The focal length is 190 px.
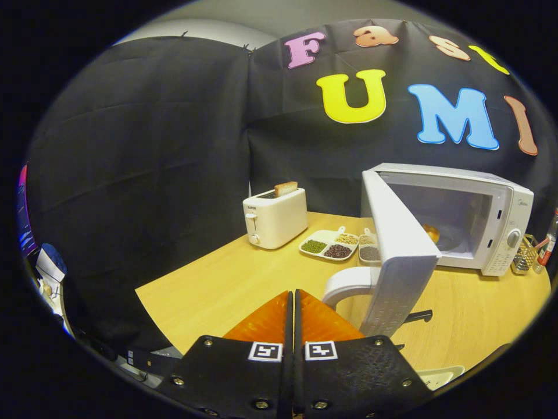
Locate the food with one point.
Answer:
(432, 233)

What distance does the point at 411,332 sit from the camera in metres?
0.184

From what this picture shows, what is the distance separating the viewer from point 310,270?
421 millimetres

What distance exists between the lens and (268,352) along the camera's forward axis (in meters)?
0.059

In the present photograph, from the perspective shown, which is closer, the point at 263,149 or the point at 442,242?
the point at 442,242

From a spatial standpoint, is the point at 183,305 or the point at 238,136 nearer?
the point at 183,305

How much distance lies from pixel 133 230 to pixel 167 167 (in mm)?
331

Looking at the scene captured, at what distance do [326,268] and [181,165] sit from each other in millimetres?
737

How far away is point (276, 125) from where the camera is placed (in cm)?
87.1

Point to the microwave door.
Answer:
[399, 256]

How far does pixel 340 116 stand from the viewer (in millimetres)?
687

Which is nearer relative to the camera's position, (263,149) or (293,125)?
(293,125)

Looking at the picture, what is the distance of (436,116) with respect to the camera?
0.440 m

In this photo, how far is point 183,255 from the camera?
0.798 meters

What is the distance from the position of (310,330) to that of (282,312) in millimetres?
26

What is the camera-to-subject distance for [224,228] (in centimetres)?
94.9

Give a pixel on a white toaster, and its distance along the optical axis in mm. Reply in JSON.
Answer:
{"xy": [275, 218], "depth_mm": 511}

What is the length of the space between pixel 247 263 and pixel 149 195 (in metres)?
0.541

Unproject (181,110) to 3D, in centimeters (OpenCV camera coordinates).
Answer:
(-45.4, -51.7, 66.8)

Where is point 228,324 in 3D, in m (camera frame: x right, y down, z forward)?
(-0.097, 0.231, 0.271)
